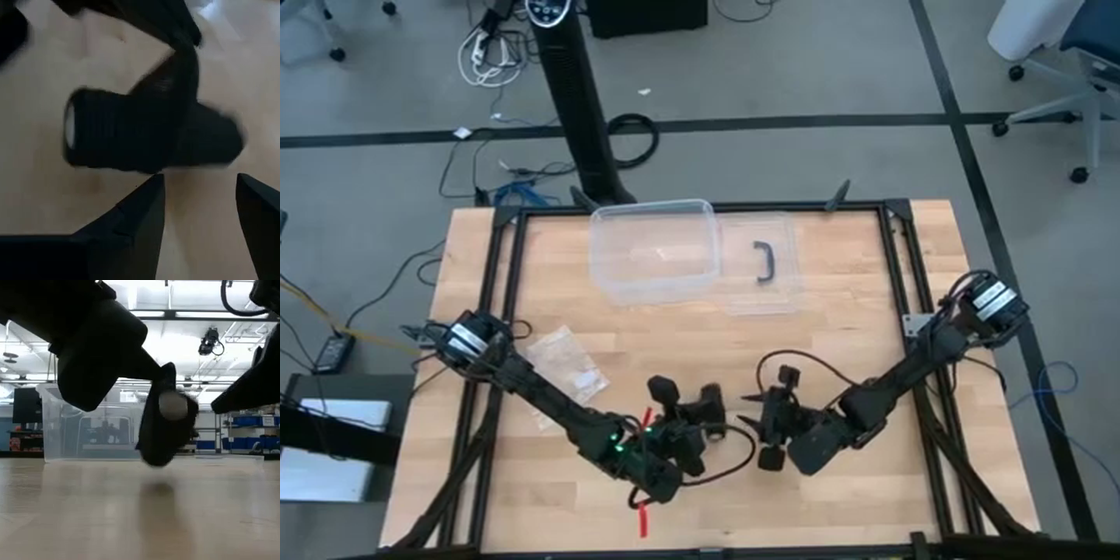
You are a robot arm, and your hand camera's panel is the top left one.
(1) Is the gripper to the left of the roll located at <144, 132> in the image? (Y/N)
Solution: N
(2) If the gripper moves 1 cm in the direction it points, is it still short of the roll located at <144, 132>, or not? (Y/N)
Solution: Y
